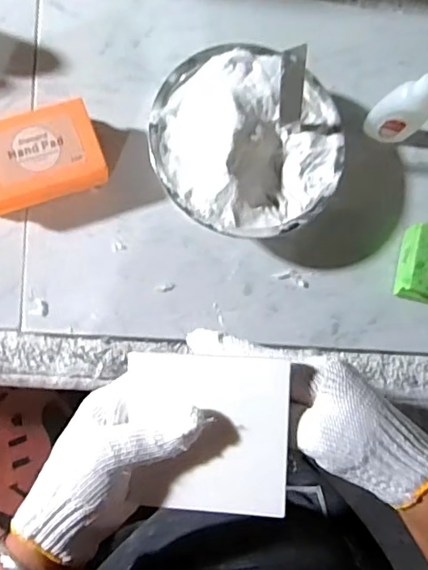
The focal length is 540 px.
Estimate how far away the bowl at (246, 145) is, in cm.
43.4
